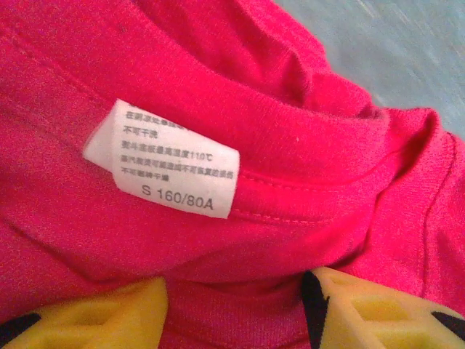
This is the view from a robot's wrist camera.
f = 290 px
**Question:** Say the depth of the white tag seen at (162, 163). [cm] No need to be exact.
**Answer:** 6 centimetres.

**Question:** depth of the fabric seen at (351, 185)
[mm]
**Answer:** 83 millimetres.

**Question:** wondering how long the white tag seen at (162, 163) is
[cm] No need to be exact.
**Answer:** 3 centimetres.

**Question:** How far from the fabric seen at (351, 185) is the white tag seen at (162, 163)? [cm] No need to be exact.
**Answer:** 5 centimetres.

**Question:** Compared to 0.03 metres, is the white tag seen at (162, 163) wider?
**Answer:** No.

